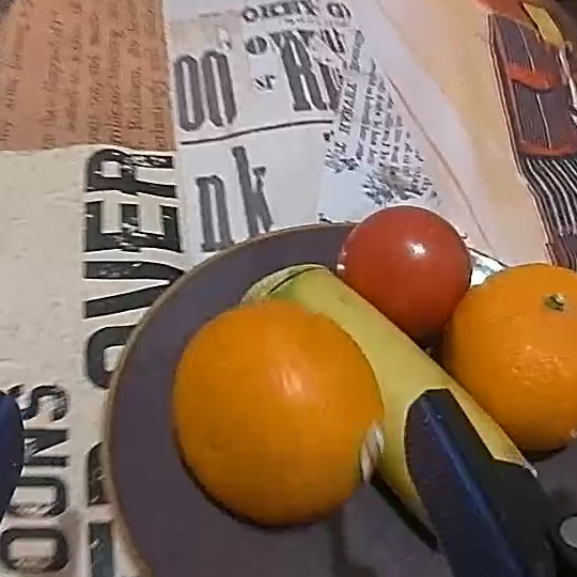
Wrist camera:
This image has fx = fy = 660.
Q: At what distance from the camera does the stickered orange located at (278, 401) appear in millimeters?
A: 164
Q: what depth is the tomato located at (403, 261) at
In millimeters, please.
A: 221
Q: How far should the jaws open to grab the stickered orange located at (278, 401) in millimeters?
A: 58
